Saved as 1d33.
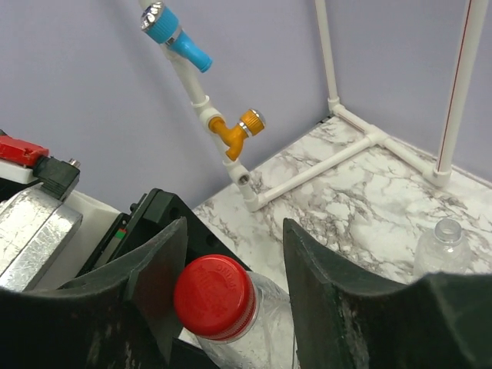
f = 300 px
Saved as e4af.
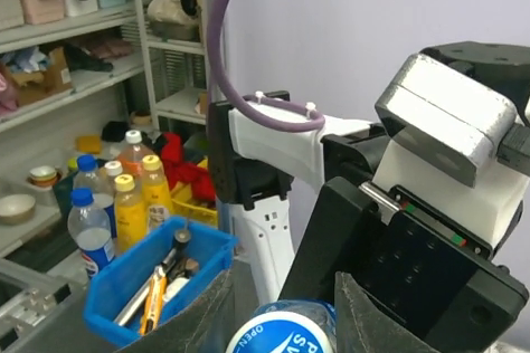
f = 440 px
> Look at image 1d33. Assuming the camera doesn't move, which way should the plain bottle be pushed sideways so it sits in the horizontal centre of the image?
left
